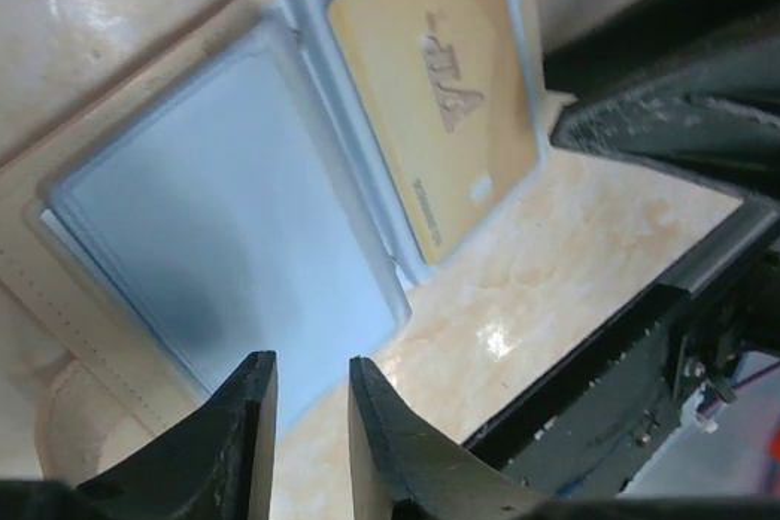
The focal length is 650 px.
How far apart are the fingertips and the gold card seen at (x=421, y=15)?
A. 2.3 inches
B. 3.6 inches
B

